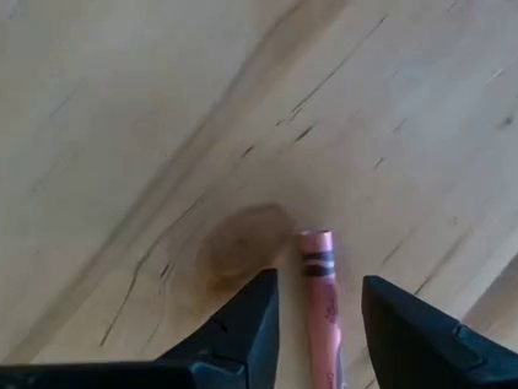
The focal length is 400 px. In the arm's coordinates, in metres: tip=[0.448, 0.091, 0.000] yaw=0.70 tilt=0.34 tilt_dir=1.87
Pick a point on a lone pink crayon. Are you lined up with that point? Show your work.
Lone pink crayon: pixel (323, 338)
Where the gripper would land: (329, 287)
Gap right in the image ≈ -0.001 m
Gap up in the image ≈ -0.015 m
Image right, in the arm's axes = (cos(yaw), sin(yaw)) = (cos(0.70), sin(0.70)) = (0.765, 0.644)
Image up, in the arm's axes = (-sin(yaw), cos(yaw)) = (-0.644, 0.765)
Move = gap right × image right + gap up × image up = -0.001 × (0.765, 0.644) + (-0.015) × (-0.644, 0.765) = (0.009, -0.012) m
Target = tip + move = (0.448, 0.091) + (0.009, -0.012) = (0.457, 0.079) m
Distance to move = √(0.009² + (-0.012)²) = 0.015 m
Lined up (within 0.02 m)? 0.015 < 0.02, so yes
